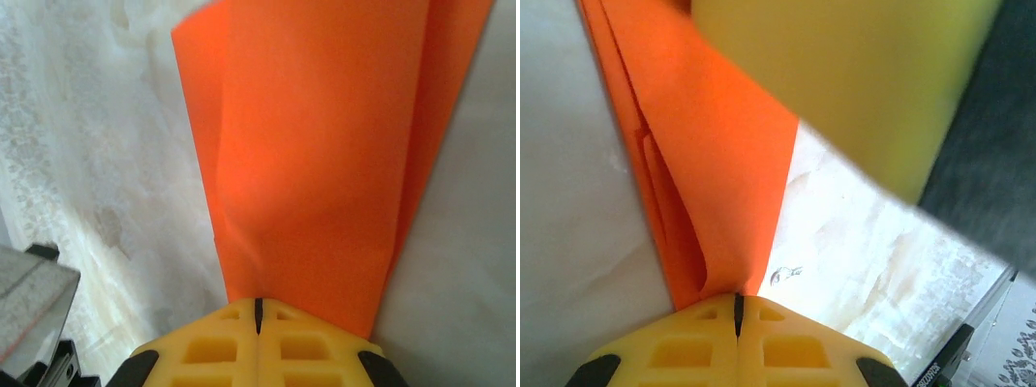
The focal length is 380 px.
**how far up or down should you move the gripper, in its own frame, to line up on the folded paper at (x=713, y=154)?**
Up by 0.045 meters.

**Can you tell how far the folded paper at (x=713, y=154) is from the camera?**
0.071 meters.

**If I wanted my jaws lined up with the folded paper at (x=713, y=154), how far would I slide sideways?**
Left by 0.005 meters.

